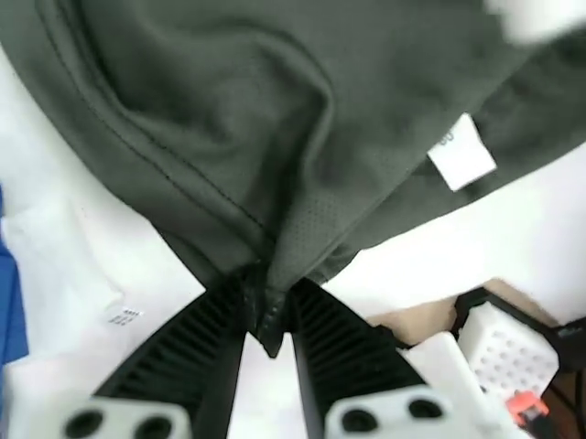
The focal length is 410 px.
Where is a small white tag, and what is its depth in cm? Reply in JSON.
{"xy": [461, 155], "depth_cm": 16.4}
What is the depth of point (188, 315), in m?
0.104
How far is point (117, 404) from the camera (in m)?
0.074
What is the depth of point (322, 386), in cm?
8.4
